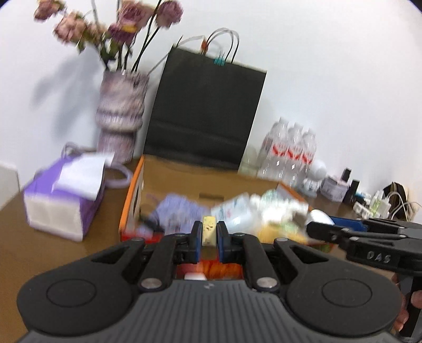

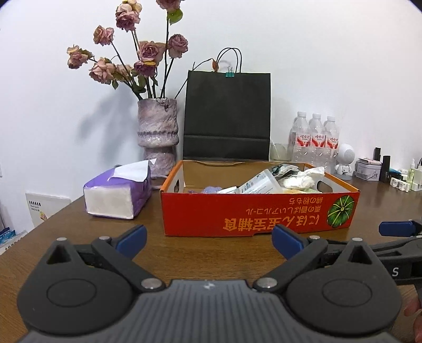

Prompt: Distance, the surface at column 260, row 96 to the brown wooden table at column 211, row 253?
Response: 46.4 cm

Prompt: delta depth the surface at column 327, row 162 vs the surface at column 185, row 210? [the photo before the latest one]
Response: 36.4 cm

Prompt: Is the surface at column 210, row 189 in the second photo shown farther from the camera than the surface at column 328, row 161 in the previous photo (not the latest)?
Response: no

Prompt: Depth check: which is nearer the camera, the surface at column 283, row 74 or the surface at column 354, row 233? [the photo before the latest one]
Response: the surface at column 354, row 233

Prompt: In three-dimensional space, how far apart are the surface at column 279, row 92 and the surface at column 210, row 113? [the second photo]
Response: 28.1 cm

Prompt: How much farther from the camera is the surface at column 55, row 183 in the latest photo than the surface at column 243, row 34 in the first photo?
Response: 27.5 cm

